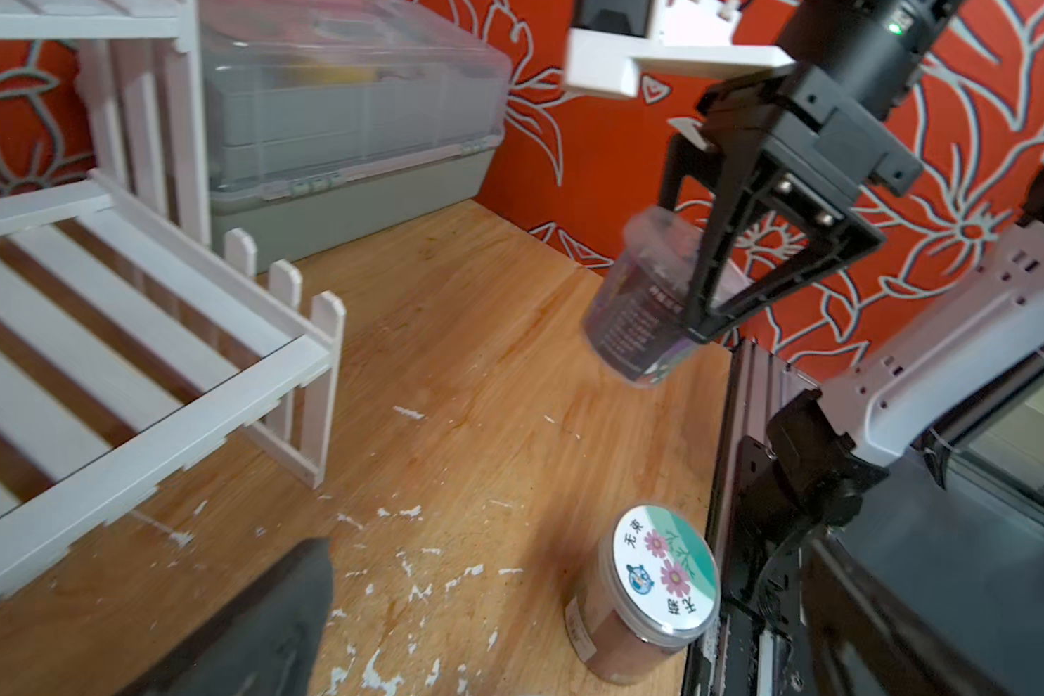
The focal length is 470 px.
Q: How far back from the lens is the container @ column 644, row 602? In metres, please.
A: It's about 0.294 metres away.
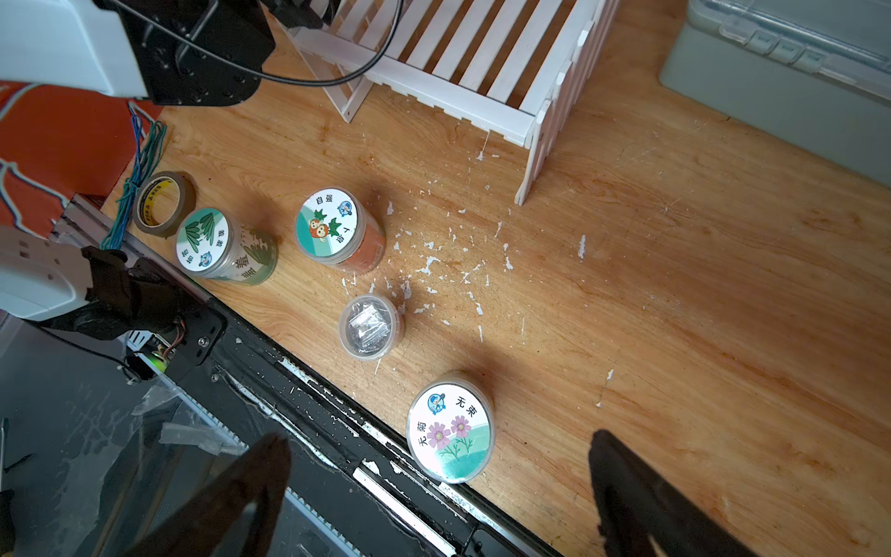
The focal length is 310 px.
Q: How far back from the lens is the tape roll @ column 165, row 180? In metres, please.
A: It's about 0.507 metres away.
